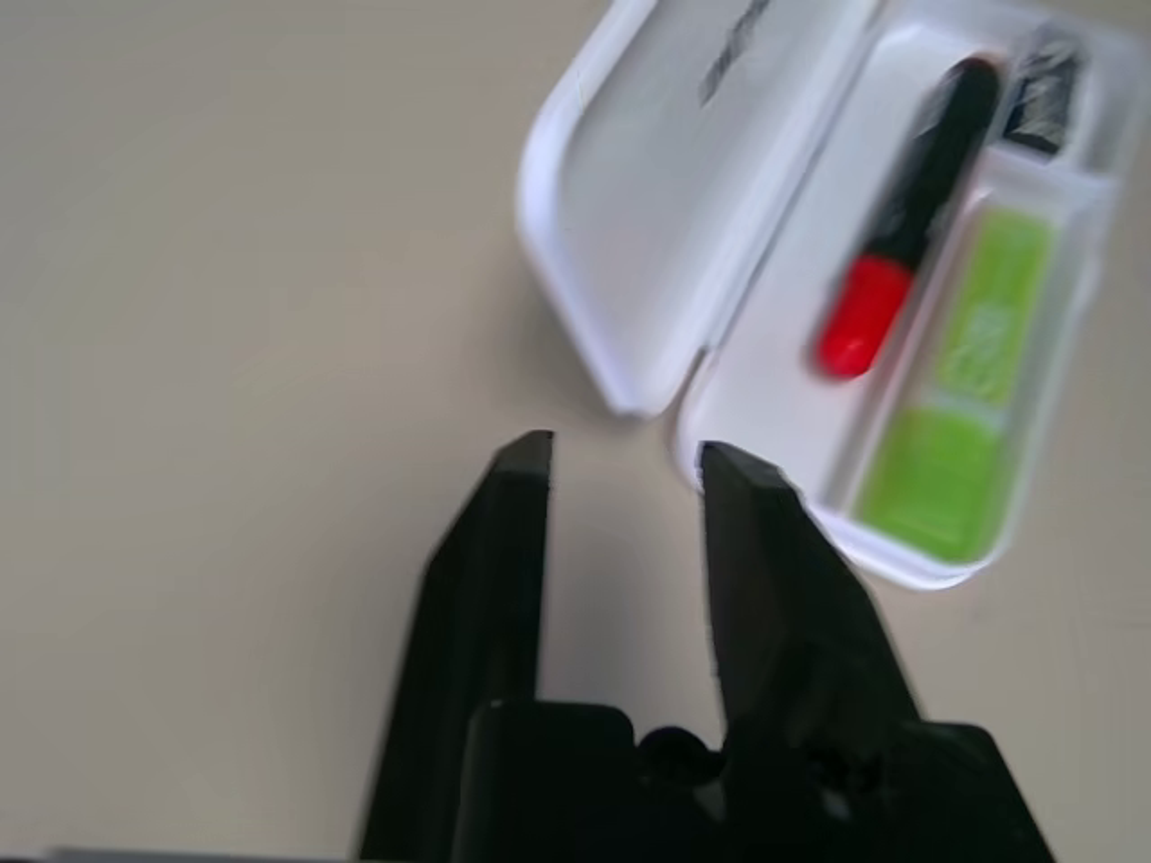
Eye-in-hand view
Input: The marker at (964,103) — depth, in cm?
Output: Close to 22.2 cm.
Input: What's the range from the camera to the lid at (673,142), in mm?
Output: It's about 169 mm away.
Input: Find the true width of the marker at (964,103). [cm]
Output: roughly 1.7 cm
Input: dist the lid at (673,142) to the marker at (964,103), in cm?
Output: Somewhere around 11.8 cm.
